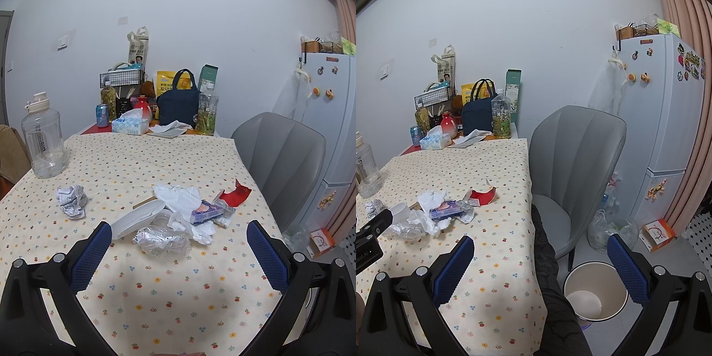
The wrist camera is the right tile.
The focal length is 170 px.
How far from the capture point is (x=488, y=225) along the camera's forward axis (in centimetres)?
31.1

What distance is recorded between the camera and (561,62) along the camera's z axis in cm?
93.9

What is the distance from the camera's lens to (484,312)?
167mm

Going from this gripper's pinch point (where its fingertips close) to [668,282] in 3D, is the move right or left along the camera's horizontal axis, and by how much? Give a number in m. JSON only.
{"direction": "right", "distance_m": 0.056}

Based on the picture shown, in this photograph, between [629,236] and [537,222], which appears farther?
[629,236]

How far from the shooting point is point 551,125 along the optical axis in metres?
0.776

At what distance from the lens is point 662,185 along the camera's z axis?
87.7 cm

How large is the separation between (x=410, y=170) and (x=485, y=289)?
543mm

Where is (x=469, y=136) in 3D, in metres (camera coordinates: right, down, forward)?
(-0.313, -0.205, 0.759)

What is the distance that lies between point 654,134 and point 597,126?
1.532 feet

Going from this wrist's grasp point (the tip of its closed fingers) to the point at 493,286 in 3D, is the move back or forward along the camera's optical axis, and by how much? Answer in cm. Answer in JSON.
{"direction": "forward", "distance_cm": 7.7}

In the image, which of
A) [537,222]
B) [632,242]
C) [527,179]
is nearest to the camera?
[527,179]

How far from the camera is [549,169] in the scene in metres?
0.822

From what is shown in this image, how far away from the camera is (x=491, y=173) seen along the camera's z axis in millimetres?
483

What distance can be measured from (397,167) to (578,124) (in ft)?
2.694

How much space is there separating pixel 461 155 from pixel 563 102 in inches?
32.42

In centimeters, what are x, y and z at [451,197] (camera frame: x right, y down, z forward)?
(-20.9, 4.6, 38.7)

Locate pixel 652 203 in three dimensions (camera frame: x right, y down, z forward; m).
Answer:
(0.831, 0.166, 0.957)

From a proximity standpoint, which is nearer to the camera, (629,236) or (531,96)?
(629,236)

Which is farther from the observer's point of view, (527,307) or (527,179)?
(527,179)

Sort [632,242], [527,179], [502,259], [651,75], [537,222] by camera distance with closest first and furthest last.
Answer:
[502,259] → [527,179] → [537,222] → [651,75] → [632,242]

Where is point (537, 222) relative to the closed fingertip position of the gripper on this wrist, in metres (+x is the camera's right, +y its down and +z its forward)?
(0.005, 0.118, 0.476)

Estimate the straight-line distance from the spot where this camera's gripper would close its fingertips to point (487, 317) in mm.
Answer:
160

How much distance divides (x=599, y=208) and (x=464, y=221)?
990 mm

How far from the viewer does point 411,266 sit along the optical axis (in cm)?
21.2

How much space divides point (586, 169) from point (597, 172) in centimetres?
10.9

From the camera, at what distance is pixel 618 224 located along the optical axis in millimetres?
969
